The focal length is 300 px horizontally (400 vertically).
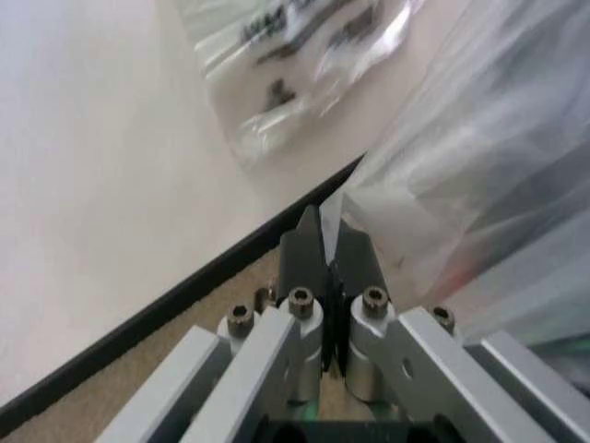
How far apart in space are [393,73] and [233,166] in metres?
0.295

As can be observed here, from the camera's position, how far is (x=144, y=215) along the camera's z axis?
0.446 meters

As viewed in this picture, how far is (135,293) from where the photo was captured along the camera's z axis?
0.508m

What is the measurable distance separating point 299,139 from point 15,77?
1.154ft

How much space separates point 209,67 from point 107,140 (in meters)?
0.158

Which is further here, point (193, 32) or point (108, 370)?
point (108, 370)

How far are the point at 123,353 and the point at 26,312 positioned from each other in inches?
6.36

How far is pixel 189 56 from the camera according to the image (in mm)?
368

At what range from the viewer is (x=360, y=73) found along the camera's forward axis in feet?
1.473

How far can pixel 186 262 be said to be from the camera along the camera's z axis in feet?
1.721

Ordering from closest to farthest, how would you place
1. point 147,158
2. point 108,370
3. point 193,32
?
point 193,32
point 147,158
point 108,370

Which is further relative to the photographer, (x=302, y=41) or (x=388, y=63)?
(x=388, y=63)

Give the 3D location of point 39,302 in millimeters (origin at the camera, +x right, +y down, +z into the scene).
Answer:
(-383, 89, 441)

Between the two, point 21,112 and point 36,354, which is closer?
point 21,112

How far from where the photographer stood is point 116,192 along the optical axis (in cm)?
41.1

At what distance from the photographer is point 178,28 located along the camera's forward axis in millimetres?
348

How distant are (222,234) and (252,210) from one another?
0.061 metres

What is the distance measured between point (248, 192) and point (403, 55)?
0.312 metres

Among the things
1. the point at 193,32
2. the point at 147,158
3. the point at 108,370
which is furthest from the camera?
the point at 108,370

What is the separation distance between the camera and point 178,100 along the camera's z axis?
0.388 meters

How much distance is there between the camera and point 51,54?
1.024 ft

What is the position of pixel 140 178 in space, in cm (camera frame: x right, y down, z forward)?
(-21.6, -4.6, 41.6)

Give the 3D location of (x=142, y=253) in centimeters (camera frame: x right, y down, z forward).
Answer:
(-24.4, 3.7, 47.6)
